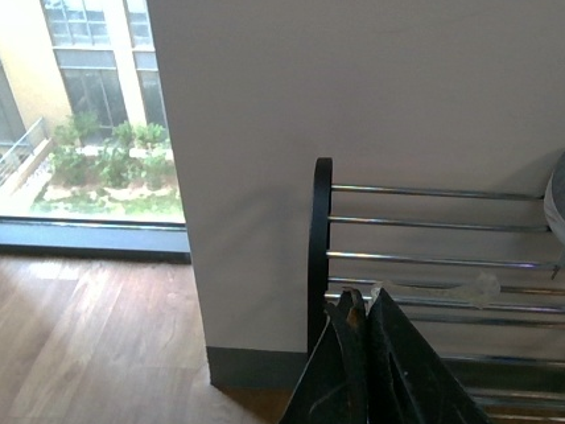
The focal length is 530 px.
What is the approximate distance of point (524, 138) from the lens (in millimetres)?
536

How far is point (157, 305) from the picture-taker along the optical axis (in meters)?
1.172

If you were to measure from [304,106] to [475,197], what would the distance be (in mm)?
214

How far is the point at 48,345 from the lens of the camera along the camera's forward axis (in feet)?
3.558

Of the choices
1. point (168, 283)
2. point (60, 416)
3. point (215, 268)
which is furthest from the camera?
point (168, 283)

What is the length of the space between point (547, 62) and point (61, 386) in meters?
0.954

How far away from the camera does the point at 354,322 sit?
8.5 centimetres

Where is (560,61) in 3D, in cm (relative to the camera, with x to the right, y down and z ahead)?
(26.7, -14.5, 48.4)

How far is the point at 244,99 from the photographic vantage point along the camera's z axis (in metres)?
0.564

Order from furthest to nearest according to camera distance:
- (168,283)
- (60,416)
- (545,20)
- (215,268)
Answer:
(168,283), (60,416), (215,268), (545,20)

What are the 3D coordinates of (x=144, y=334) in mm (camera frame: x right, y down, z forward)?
(-281, 250, 1105)

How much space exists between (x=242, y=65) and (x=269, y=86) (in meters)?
0.036

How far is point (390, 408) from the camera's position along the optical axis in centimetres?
7.5

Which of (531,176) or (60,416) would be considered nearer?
(531,176)

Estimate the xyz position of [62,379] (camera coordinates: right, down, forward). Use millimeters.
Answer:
(-408, 311, 1013)

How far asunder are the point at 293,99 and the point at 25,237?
1011mm

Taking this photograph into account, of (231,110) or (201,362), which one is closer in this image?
(231,110)

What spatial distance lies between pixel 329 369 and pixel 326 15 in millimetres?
470

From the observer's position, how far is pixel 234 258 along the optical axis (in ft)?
2.322

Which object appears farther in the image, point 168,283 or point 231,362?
point 168,283

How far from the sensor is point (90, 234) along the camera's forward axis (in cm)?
131.5

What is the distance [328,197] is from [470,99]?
17.9cm

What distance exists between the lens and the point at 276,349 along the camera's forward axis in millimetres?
795
